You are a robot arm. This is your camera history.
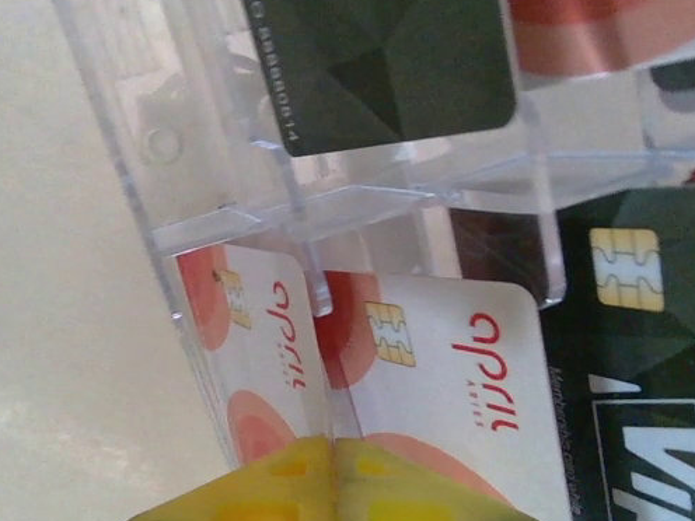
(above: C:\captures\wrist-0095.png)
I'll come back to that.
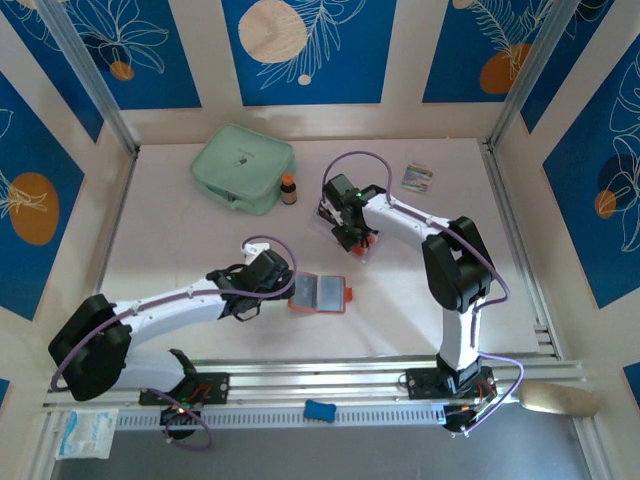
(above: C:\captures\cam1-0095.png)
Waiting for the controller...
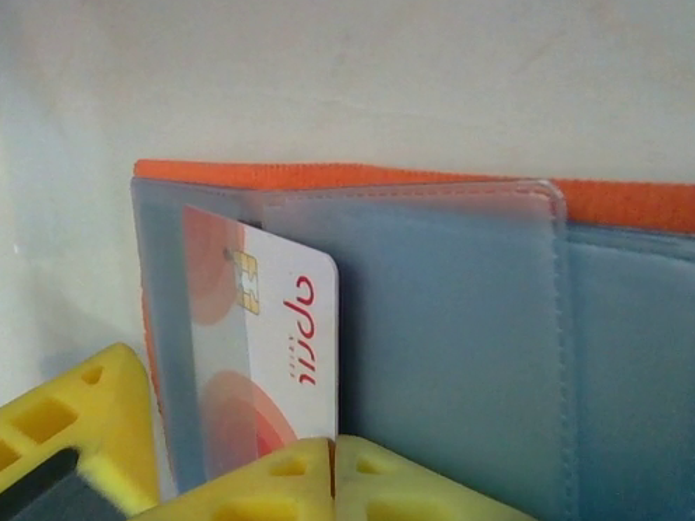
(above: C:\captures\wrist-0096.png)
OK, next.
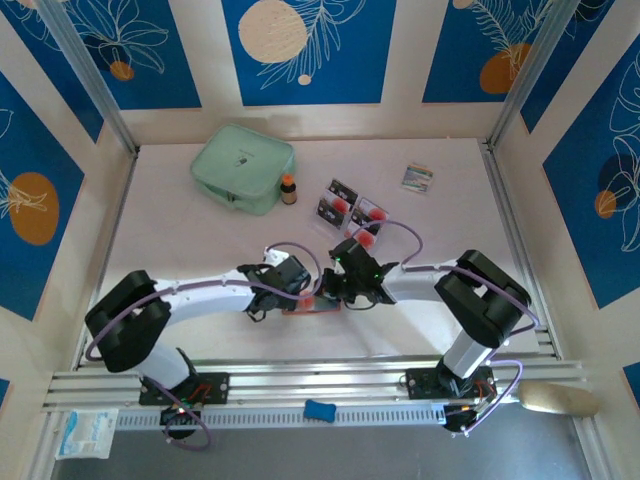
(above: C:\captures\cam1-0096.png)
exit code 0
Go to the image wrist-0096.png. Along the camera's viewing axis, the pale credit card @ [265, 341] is 10.7cm out.
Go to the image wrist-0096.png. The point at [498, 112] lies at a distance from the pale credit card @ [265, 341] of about 6.0cm.
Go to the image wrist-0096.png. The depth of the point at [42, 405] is 10.8cm.
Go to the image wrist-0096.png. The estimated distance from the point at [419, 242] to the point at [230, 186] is 5.1cm.
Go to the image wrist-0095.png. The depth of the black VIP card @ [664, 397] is 7.4cm.
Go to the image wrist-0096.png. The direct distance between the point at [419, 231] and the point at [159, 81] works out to 8.1cm.
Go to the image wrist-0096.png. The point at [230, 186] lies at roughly 11.8cm from the camera.
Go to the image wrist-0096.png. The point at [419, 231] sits 8.4cm from the camera.
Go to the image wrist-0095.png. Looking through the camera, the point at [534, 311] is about 7.0cm away.
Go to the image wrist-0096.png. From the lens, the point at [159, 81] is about 12.9cm away.
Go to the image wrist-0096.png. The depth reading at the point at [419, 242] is 8.4cm.
